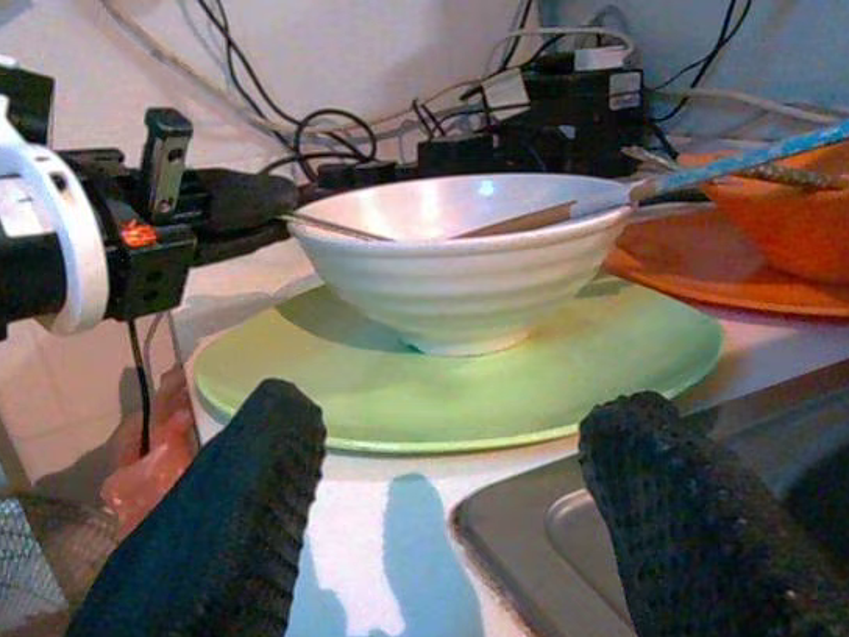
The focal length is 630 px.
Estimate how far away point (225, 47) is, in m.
0.691
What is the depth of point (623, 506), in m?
0.089
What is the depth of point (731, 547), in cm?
6.5
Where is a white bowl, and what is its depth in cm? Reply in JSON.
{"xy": [458, 297], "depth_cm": 23.4}
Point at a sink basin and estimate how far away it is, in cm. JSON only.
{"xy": [534, 531], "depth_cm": 18.5}
